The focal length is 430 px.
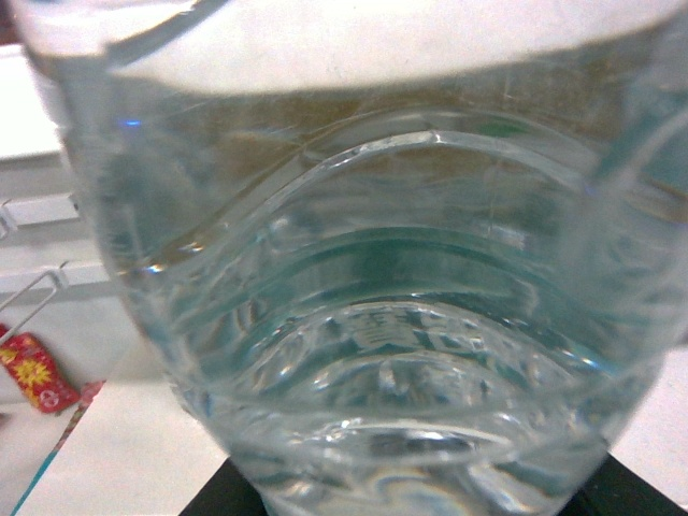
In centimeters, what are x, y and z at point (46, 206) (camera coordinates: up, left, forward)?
(7.3, 37.3, 51.8)

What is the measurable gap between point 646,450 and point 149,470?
370 mm

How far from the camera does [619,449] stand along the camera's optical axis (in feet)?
1.02

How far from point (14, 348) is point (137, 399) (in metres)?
0.42

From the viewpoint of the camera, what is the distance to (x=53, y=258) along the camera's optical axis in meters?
0.58

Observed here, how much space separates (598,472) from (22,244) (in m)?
0.70

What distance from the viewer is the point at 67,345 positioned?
2.249ft

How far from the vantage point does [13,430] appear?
706 mm

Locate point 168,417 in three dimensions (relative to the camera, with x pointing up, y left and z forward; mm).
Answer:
(-135, 166, 382)

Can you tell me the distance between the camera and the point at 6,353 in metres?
0.68

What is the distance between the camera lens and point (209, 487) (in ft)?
0.24

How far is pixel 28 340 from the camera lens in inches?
26.19

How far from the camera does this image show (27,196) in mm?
532

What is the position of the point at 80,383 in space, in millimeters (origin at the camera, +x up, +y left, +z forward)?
(-200, 469, 730)

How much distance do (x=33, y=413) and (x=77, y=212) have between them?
432mm

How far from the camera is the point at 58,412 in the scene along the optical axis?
0.72m
